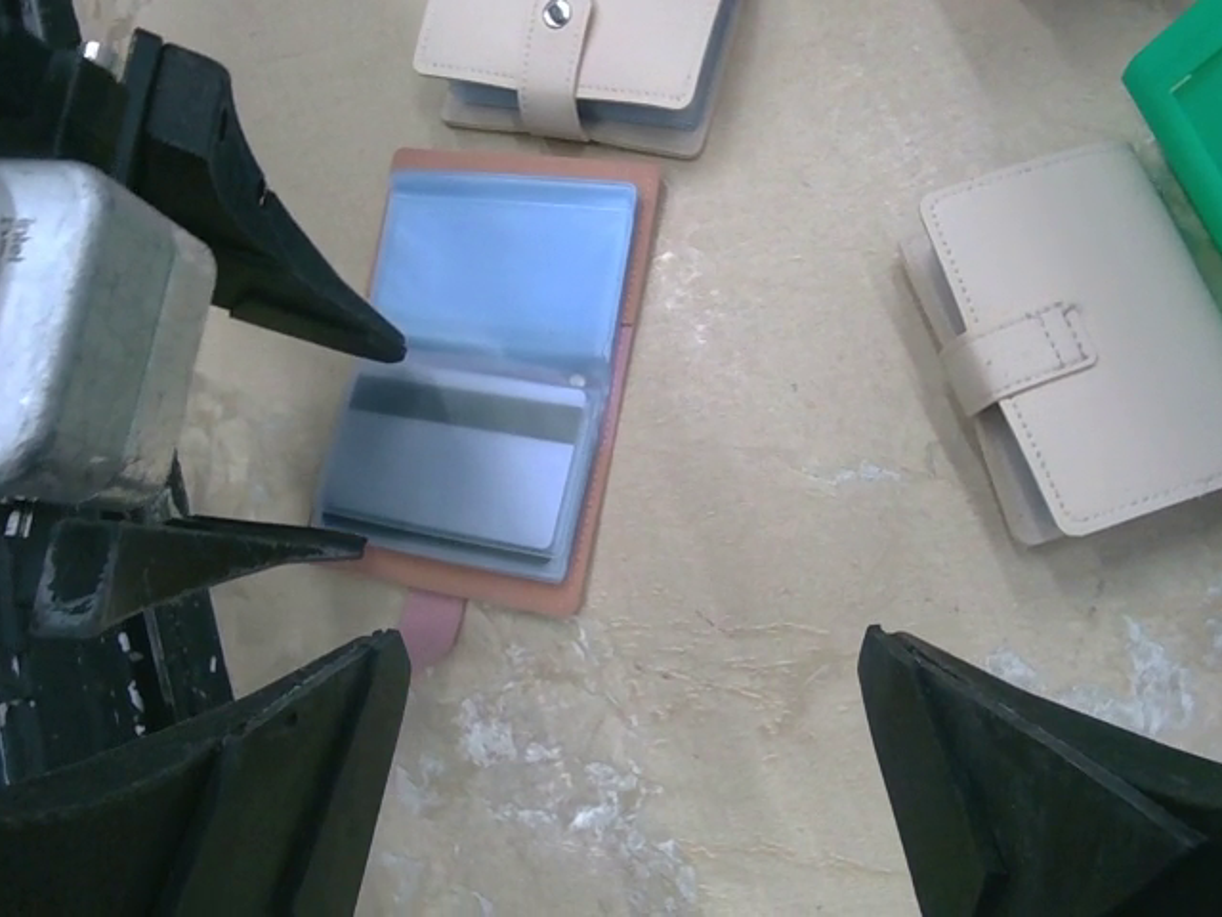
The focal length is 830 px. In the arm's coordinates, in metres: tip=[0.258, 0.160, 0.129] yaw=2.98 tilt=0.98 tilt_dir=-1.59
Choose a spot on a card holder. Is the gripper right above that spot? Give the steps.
Card holder: pixel (1104, 390)
Where the gripper would land: (714, 666)
Offset right in the picture ≈ 0.112 m
Offset up in the picture ≈ 0.071 m
Picture right, in the arm's axes = (cos(yaw), sin(yaw)) = (cos(2.98), sin(2.98)) = (-0.987, 0.161)
Picture up, in the arm's axes = (-sin(yaw), cos(yaw)) = (-0.161, -0.987)
Move = offset right · picture right + offset up · picture up = 0.112 · (-0.987, 0.161) + 0.071 · (-0.161, -0.987) = (-0.122, -0.052) m
Target = tip + move = (0.258, 0.160) + (-0.122, -0.052) = (0.136, 0.108) m
Distance to move = √((-0.122)² + (-0.052)²) = 0.133 m
Lined up (within 0.02 m)? 0.133 ≥ 0.02, so no
